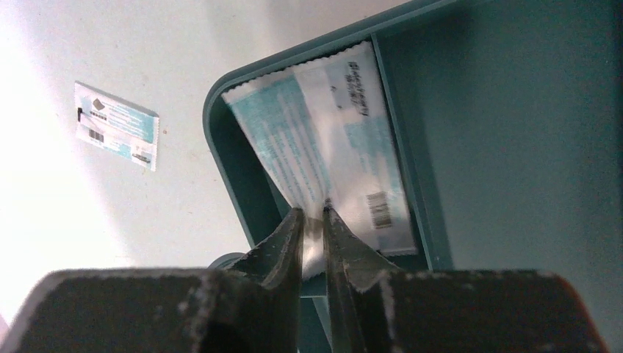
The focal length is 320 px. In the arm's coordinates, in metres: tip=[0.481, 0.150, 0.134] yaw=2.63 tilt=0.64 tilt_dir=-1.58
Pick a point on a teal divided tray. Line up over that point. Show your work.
Teal divided tray: at (500, 69)
Spot straight below the gripper: (362, 155)
Gap right in the image ≈ 0.069 m
Gap up in the image ≈ 0.065 m
Image right, in the arm's axes = (cos(yaw), sin(yaw)) = (cos(2.63), sin(2.63)) = (-0.872, 0.490)
Image up, in the arm's axes = (-sin(yaw), cos(yaw)) = (-0.490, -0.872)
Move = gap right · image right + gap up · image up = 0.069 · (-0.872, 0.490) + 0.065 · (-0.490, -0.872) = (-0.092, -0.023) m
New position = tip + move = (0.481, 0.150) + (-0.092, -0.023) = (0.389, 0.127) m
Distance to move = √((-0.092)² + (-0.023)²) = 0.095 m
Already lined up (within 0.02 m)? 0.095 ≥ 0.02, so no
